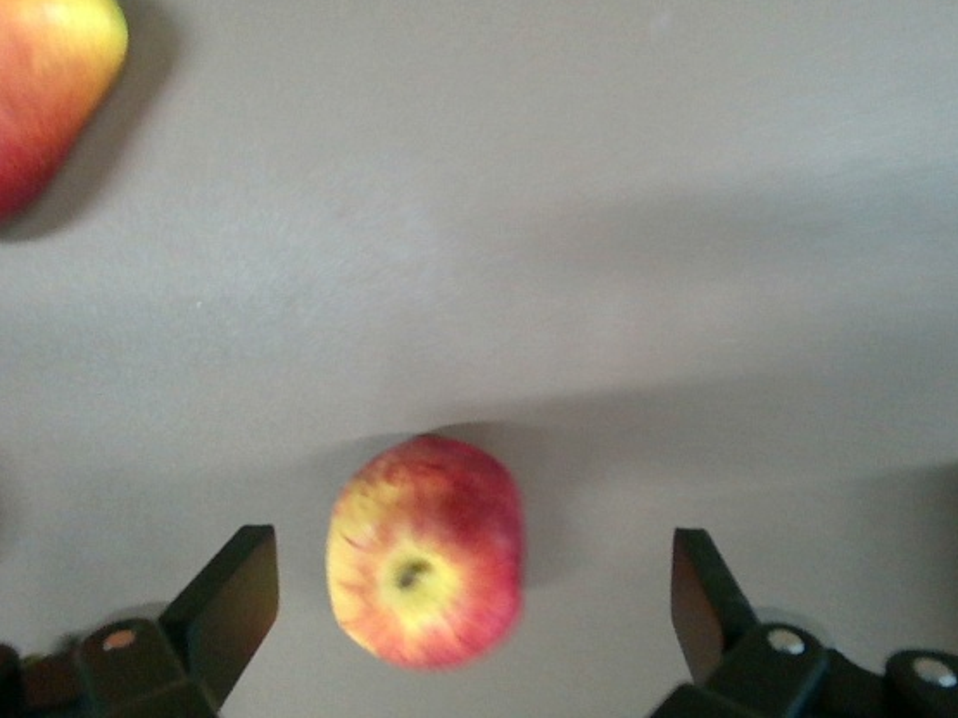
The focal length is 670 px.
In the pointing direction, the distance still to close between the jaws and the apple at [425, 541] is 1.7in.
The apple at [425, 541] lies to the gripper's left.
